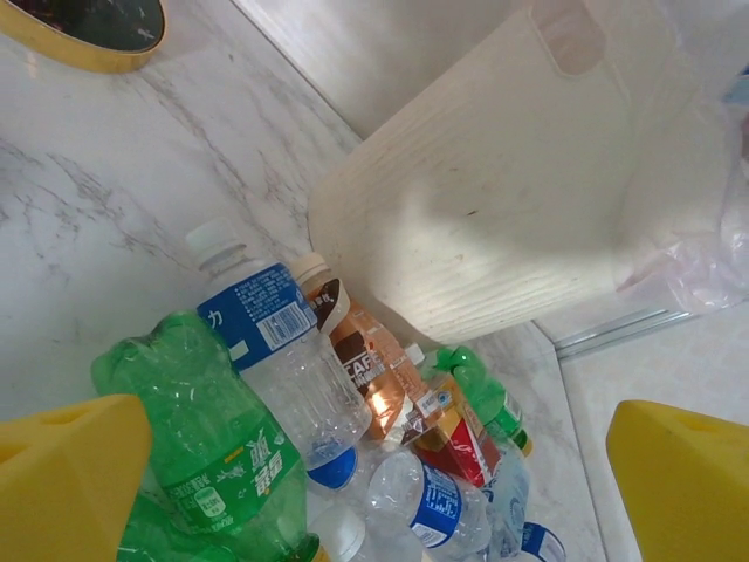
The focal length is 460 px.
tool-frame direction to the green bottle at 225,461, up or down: Down
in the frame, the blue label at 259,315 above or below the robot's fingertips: Above
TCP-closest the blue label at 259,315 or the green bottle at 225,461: The green bottle
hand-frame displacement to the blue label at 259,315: 69 mm to the left, then 76 mm down, then 150 mm forward
